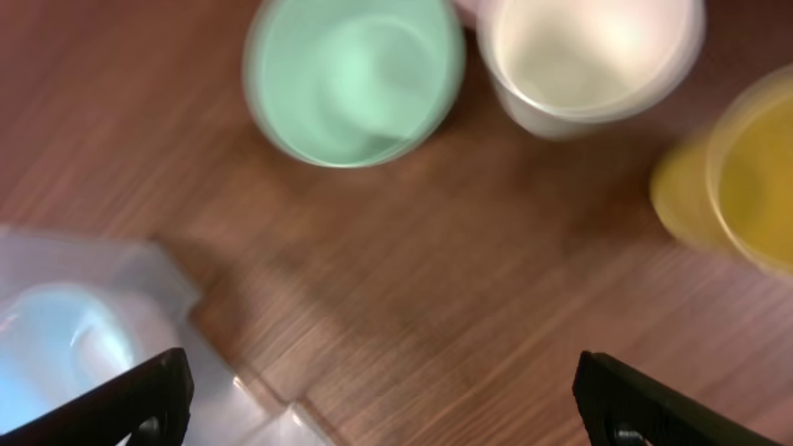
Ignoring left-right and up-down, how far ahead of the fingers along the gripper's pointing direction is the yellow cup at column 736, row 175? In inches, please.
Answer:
The yellow cup at column 736, row 175: 5.4 inches.
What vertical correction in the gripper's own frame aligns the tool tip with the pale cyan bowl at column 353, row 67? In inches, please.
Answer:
You'd move 2.1 inches up.
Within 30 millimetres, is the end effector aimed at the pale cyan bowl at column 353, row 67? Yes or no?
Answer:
no
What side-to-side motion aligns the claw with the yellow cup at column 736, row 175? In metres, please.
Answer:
Just about 0.187 metres to the right.
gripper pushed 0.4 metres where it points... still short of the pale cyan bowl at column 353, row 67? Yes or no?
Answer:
no
